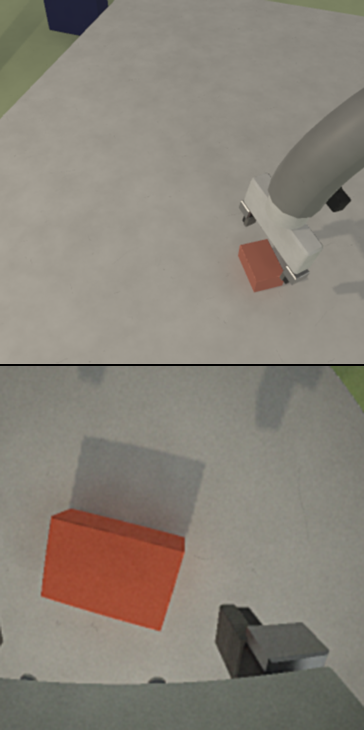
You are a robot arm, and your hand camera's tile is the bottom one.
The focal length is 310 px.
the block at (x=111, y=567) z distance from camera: 16.4 centimeters
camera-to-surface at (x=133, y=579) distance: 16.5 centimeters
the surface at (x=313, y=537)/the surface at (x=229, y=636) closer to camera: the surface at (x=229, y=636)
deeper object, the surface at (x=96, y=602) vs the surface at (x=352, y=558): the surface at (x=352, y=558)
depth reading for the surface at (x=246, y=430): 17.7 centimeters
